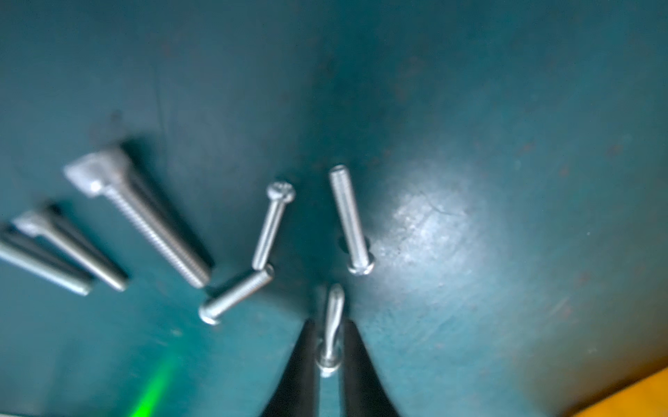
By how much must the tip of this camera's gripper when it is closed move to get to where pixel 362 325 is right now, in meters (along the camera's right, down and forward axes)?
(0.013, -0.001, 0.004)

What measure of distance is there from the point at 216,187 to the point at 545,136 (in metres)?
0.092

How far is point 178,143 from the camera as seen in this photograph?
0.065m

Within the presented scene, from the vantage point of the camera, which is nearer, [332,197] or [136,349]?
[332,197]

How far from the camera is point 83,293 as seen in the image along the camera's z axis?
0.317 ft

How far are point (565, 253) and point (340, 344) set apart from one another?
0.281ft

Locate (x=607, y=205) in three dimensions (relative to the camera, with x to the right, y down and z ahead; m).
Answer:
(0.082, 0.001, 0.069)

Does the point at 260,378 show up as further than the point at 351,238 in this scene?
Yes

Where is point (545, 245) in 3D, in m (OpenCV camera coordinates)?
(0.070, 0.013, 0.077)

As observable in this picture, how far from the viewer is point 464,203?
0.232 feet

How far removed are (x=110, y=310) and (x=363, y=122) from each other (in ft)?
0.421

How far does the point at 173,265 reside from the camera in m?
0.079

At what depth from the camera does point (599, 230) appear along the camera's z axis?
7.3 cm

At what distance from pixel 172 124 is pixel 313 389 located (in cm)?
8.8

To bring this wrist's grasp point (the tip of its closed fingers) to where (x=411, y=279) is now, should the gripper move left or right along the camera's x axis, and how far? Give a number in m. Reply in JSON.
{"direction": "right", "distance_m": 0.030}

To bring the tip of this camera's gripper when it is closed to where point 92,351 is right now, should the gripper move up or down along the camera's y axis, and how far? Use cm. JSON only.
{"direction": "down", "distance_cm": 2.0}

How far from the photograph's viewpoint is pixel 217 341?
0.109 meters

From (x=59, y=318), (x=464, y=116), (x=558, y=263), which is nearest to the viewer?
(x=464, y=116)

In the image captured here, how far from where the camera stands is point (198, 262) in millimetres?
82

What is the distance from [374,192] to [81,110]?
82mm

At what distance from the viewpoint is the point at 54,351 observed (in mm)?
119

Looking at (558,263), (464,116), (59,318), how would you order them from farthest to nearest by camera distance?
(59,318), (558,263), (464,116)

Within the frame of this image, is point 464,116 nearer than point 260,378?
Yes

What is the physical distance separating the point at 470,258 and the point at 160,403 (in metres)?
0.190

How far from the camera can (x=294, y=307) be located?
9.5 cm

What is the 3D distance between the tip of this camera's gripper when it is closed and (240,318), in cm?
4.0

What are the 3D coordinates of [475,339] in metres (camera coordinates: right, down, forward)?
(0.063, 0.056, 0.102)
